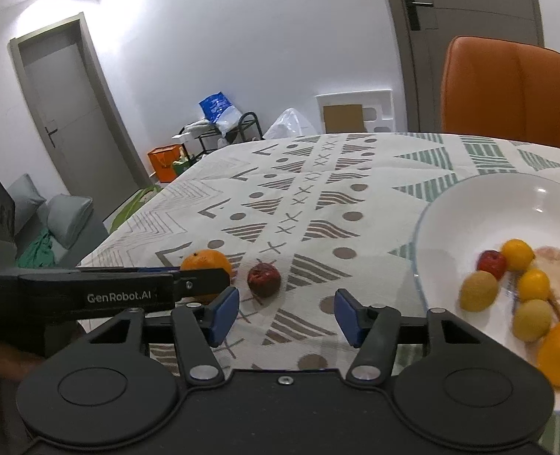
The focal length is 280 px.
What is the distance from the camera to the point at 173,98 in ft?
6.55

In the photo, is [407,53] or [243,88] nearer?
[407,53]

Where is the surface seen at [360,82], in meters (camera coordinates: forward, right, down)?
(1.386, 0.461, -0.837)

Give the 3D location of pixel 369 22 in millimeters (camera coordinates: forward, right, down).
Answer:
(1127, 476, -1104)

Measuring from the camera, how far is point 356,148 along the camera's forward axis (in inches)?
14.55

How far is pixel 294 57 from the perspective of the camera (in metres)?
1.45

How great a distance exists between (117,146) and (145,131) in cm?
31.6

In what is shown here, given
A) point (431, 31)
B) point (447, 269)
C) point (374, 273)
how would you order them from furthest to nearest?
point (431, 31), point (374, 273), point (447, 269)

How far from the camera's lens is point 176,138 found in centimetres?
191.5

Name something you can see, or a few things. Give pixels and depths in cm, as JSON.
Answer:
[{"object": "white bowl", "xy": [463, 205], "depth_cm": 18.4}]

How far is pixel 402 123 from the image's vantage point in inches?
55.92

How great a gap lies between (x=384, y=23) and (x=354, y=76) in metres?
0.38

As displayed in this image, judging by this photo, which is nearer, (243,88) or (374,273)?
(374,273)

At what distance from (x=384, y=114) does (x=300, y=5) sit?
820 mm

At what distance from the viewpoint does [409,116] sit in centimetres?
137.7

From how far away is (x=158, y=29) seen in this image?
5.253ft

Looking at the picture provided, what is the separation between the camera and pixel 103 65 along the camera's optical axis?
1.85 metres

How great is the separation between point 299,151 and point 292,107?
1.43 m
